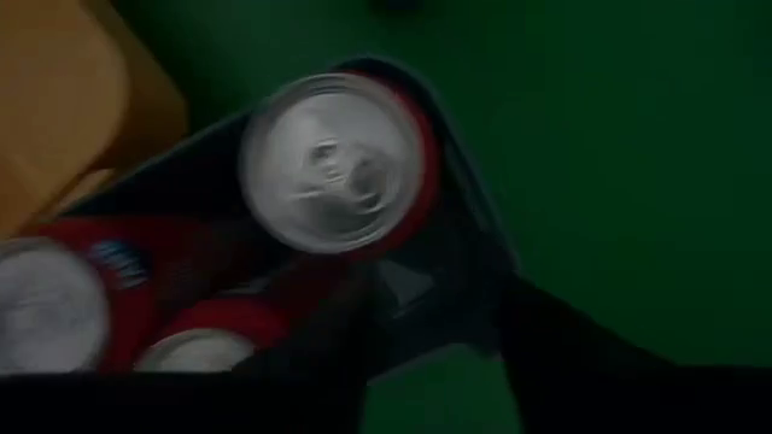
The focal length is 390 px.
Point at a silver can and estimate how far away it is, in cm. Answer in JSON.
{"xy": [333, 140], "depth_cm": 12.1}
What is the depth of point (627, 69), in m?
0.23
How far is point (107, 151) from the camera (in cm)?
18.5
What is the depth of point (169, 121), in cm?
22.9
